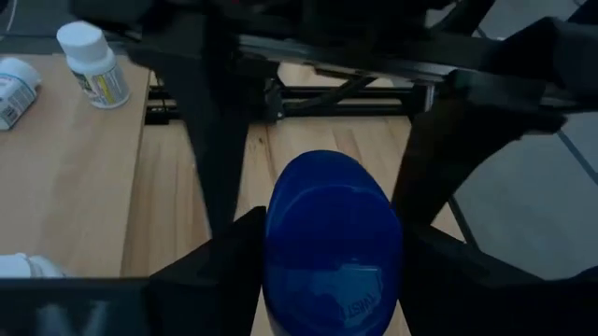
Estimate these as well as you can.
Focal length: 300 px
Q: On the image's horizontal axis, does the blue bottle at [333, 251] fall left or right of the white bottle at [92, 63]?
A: right
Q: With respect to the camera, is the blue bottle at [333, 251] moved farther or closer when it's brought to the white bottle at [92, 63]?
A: farther
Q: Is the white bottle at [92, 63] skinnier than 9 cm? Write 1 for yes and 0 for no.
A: 1
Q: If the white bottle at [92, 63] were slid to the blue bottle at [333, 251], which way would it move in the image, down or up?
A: down
